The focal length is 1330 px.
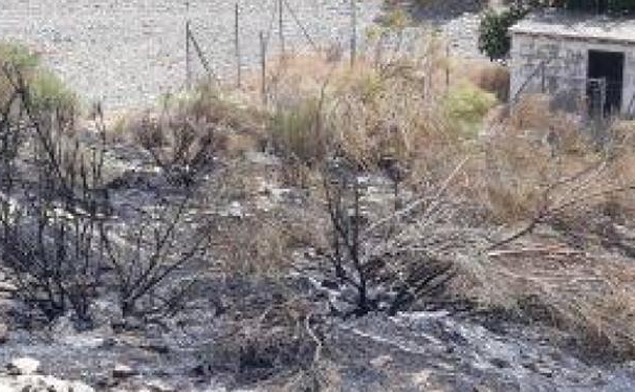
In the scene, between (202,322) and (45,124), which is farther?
(45,124)

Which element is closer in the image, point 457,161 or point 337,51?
point 457,161

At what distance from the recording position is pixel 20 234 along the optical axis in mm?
11248

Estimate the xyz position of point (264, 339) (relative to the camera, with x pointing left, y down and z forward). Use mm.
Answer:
(366, 988, 9193)

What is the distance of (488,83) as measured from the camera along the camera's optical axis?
22.0 m

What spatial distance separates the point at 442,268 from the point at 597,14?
1160 centimetres

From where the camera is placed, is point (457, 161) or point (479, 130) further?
point (479, 130)

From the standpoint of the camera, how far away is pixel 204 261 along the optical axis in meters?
11.4

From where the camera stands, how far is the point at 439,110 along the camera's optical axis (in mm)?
16485

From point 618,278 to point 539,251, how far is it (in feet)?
2.17

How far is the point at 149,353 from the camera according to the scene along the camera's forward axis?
31.2 ft

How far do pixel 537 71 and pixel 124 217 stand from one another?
8.49 m

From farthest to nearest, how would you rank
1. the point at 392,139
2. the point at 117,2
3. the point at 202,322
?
1. the point at 117,2
2. the point at 392,139
3. the point at 202,322

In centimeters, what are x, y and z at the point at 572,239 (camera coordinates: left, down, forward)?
(-223, 38, 1183)

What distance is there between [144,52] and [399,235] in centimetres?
1461

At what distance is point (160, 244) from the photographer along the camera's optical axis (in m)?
10.1

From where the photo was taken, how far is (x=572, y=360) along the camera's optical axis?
10.4 meters

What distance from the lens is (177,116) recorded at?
16613 mm

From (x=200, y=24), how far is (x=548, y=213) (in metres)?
16.9

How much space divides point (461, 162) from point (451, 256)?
225 cm

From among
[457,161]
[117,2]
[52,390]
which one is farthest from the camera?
[117,2]

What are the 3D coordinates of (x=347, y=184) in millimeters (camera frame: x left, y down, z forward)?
(-326, -122, 14740)

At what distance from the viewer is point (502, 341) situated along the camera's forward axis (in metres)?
10.4
